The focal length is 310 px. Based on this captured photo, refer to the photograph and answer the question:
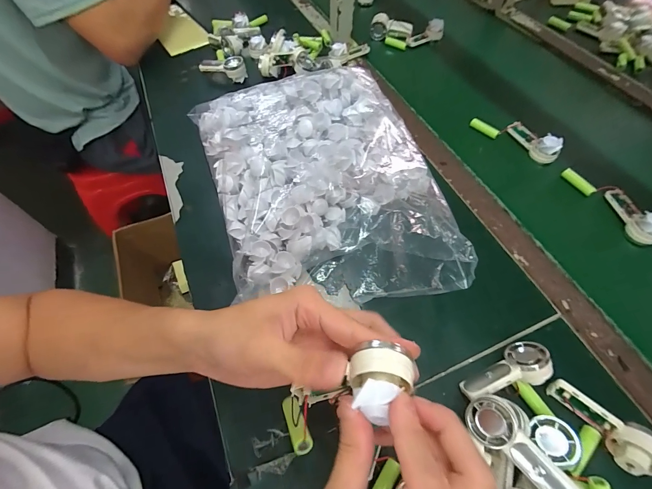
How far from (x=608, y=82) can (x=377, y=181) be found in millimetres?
565

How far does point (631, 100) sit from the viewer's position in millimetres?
593

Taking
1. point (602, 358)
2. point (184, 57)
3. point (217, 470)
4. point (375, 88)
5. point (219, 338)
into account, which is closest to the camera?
point (219, 338)

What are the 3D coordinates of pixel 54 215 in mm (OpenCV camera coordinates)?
(-1368, -149, 1582)

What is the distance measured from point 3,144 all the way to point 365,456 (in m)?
1.969

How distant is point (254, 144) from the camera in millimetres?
442

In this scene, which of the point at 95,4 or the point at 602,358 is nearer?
the point at 602,358

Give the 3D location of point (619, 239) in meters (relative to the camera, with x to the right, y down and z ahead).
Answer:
(0.431, -0.008, 0.460)

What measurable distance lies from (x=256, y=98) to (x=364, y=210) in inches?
9.04

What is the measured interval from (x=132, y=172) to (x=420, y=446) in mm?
953

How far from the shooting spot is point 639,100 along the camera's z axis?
23.02 inches

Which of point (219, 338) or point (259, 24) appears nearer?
point (219, 338)

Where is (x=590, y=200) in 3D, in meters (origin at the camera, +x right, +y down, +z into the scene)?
(0.395, -0.066, 0.467)

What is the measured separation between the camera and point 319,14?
2.463ft

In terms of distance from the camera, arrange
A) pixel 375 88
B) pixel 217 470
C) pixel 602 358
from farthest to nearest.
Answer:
1. pixel 375 88
2. pixel 217 470
3. pixel 602 358

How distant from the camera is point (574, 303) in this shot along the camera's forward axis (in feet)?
1.224

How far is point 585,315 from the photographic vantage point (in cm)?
36.5

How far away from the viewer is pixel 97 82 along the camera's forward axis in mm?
707

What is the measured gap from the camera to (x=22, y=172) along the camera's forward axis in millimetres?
1458

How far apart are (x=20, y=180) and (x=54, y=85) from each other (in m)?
1.213

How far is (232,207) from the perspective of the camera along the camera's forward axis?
0.420m

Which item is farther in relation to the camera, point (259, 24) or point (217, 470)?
point (259, 24)

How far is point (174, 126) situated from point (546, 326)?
63.2 cm
